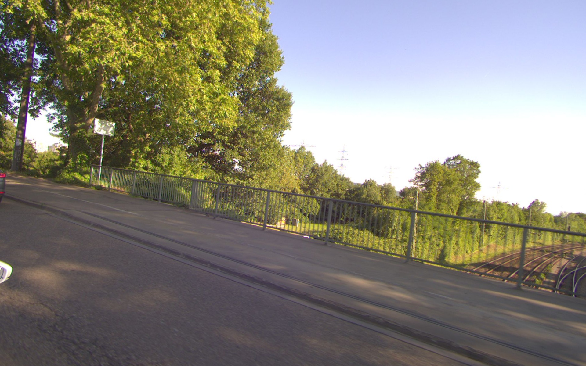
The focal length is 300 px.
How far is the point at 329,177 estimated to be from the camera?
206ft

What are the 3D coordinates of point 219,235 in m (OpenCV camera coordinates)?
(-1.90, 1.10, 7.66)

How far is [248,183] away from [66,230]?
20654 millimetres

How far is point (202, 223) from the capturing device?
9.17 metres

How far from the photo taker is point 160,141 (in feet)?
65.0

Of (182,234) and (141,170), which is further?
(141,170)

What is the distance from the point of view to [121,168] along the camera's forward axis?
58.3ft

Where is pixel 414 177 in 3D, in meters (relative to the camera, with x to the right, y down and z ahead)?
(23.04, -2.51, 57.72)

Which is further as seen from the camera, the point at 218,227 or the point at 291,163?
the point at 291,163

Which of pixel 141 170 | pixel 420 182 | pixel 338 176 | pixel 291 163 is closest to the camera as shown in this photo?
pixel 141 170

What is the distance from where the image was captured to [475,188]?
62646 millimetres

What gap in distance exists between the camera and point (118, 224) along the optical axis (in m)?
7.73

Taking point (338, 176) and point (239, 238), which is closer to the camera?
point (239, 238)

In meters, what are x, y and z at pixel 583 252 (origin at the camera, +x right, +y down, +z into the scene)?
(5.12, 1.05, 5.33)

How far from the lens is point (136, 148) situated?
58.6 ft

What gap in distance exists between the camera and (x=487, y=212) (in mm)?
75368

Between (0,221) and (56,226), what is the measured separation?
1.19 metres

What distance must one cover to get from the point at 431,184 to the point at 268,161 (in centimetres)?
3774

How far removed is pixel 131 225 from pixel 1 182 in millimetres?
3337

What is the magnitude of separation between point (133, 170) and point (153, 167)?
1.15 m

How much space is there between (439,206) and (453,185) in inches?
184

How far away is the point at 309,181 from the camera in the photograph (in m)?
61.2

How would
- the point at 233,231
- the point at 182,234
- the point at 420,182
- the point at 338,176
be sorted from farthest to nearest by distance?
the point at 338,176 > the point at 420,182 > the point at 233,231 > the point at 182,234
